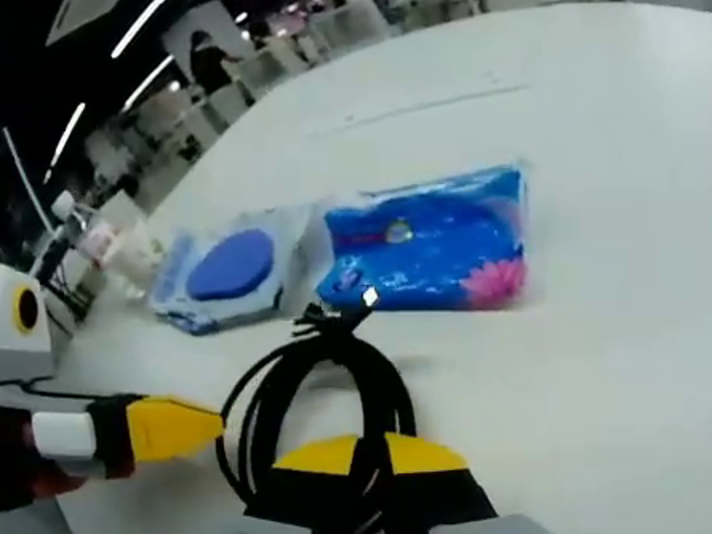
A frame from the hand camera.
z offset the surface at <154, 130> from the surface at <303, 459> (metres) = 3.88
z offset the surface at <372, 37> from the surface at <325, 178> (metres) = 1.78
z offset the surface at <132, 191> from the surface at <472, 71> (metres) = 3.68
the surface at <146, 79> observed depth (metres) = 3.64
Euclidean distance the surface at <472, 71> to the surface at <132, 191> (metres) = 5.09
